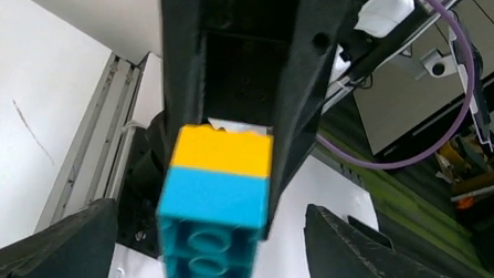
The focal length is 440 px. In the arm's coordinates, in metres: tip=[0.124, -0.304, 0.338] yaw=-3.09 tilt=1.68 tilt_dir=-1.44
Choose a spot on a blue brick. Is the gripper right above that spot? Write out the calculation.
Blue brick: at (211, 213)
Spot straight below the gripper: (207, 213)
Gap right in the picture ≈ -0.007 m
Gap up in the picture ≈ -0.012 m
Picture right, in the arm's axes = (cos(yaw), sin(yaw)) = (cos(-3.09), sin(-3.09)) = (-0.999, -0.052)
Picture up, in the arm's axes = (-sin(yaw), cos(yaw)) = (0.052, -0.999)
Move = gap right × picture right + gap up × picture up = -0.007 × (-0.999, -0.052) + (-0.012) × (0.052, -0.999) = (0.006, 0.012) m
Goal = tip + move = (0.124, -0.304) + (0.006, 0.012) = (0.130, -0.292) m
Length of the move = √(0.006² + 0.012²) = 0.013 m
Lined up (within 0.02 m)? 0.013 < 0.02, so yes
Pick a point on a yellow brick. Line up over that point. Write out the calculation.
Yellow brick: at (207, 148)
Spot straight below the gripper: (207, 213)
Gap right in the picture ≈ -0.010 m
Gap up in the picture ≈ 0.016 m
Picture right, in the arm's axes = (cos(yaw), sin(yaw)) = (cos(-3.09), sin(-3.09)) = (-0.999, -0.052)
Picture up, in the arm's axes = (-sin(yaw), cos(yaw)) = (0.052, -0.999)
Move = gap right × picture right + gap up × picture up = -0.010 × (-0.999, -0.052) + 0.016 × (0.052, -0.999) = (0.011, -0.015) m
Goal = tip + move = (0.124, -0.304) + (0.011, -0.015) = (0.135, -0.319) m
Length of the move = √(0.011² + (-0.015)²) = 0.019 m
Lined up to begin with (within 0.02 m)? 0.019 < 0.02, so yes
